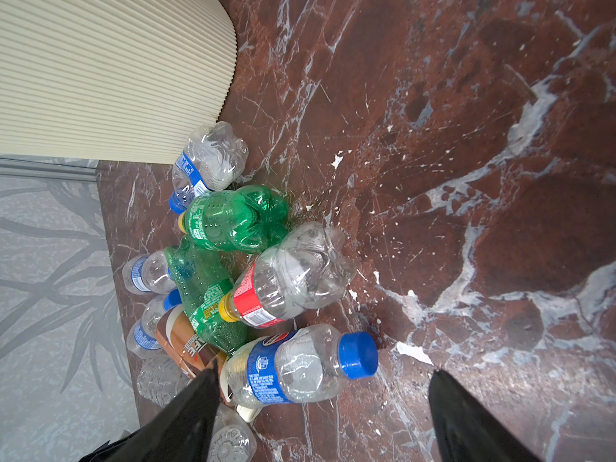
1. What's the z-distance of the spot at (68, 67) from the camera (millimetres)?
roughly 223 millimetres
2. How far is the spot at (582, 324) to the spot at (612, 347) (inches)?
roughly 0.6 inches
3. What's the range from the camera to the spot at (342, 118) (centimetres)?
roughly 22.5 centimetres
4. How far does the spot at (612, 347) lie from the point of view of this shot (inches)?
roughly 4.9 inches
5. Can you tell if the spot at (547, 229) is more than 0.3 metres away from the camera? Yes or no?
no
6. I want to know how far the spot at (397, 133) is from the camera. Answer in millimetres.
roughly 194 millimetres
